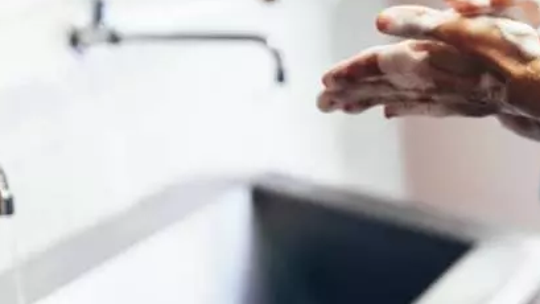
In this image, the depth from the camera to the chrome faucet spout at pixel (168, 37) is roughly one hundred fifty-eight centimetres.
